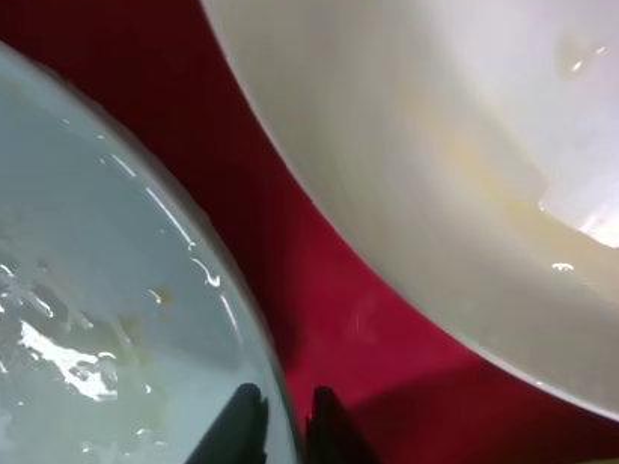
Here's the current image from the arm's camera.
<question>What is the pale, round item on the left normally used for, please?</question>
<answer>Holding or serving food</answer>
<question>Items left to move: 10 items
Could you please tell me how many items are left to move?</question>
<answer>10 items</answer>
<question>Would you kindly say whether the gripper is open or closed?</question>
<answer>The gripper looks slightly open, with the rim of the left dish between its dark fingertips.</answer>
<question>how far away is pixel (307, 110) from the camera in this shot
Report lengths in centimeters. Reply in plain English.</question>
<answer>Around 6.8cm.</answer>
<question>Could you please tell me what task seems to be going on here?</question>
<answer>Handling or clearing used dishes</answer>
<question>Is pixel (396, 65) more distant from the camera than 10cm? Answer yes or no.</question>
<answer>No</answer>
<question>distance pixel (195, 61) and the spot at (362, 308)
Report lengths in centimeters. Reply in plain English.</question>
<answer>5.7cm</answer>
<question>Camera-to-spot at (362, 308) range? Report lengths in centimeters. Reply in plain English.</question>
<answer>Somewhere near 9.9cm.</answer>
